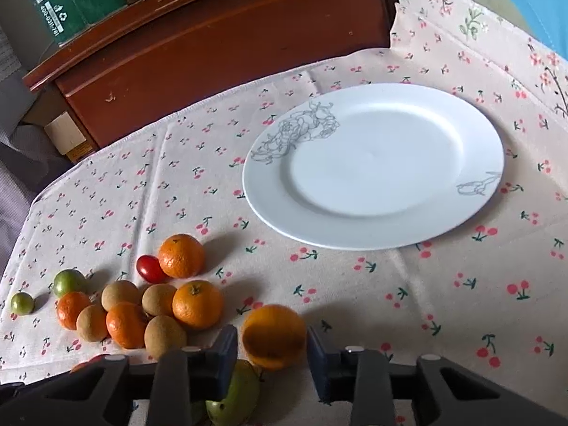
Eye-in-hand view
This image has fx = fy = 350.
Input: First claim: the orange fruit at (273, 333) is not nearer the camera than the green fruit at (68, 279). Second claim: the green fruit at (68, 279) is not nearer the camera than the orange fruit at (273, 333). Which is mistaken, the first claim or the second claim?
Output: the first claim
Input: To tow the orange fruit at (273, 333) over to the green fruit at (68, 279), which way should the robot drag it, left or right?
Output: left
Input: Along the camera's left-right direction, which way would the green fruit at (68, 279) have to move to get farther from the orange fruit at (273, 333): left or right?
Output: left
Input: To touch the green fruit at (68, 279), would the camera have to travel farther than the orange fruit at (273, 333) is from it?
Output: yes
